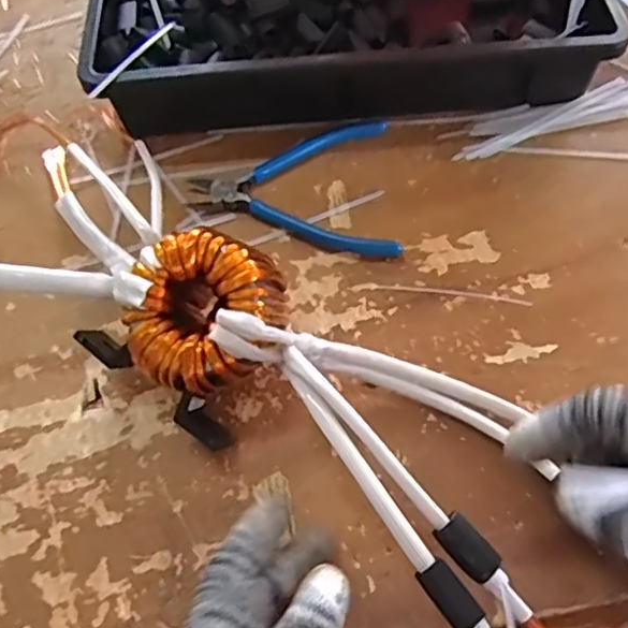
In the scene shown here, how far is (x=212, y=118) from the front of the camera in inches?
18.88

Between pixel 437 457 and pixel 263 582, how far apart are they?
0.385 feet

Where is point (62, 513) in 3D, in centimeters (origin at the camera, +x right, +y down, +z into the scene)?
(-13.3, 10.6, 34.5)

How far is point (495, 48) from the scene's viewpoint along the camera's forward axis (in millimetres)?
431

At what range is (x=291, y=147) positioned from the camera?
0.465 metres

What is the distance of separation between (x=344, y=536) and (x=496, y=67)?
33.0 centimetres

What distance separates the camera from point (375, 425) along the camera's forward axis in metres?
0.355

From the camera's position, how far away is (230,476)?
34.8cm

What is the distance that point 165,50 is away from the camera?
18.02 inches

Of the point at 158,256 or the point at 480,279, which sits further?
the point at 480,279

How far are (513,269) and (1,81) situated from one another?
0.421m

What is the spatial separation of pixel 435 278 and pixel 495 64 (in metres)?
0.164

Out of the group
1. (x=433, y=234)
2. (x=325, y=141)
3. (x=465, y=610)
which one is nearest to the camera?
(x=465, y=610)

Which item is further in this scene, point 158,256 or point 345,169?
point 345,169

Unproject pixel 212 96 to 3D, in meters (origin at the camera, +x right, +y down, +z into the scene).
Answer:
(-0.075, -0.161, 0.473)

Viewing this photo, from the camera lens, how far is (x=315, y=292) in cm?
40.3

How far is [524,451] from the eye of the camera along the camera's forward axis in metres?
0.258

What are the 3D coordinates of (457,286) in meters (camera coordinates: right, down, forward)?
(0.091, -0.018, 0.400)

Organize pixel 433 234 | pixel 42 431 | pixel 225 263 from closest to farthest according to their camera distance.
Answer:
pixel 225 263 < pixel 42 431 < pixel 433 234

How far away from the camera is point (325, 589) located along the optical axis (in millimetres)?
245

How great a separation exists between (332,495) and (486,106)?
1.003 ft

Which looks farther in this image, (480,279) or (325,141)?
(325,141)

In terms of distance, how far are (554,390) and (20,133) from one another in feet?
1.352
